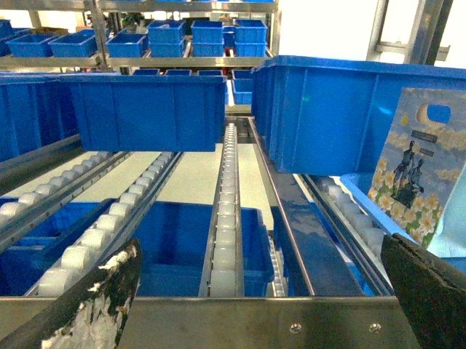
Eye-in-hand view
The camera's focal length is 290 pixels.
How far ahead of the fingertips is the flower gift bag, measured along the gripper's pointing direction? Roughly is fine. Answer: Roughly 19 cm
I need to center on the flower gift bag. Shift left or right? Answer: Right
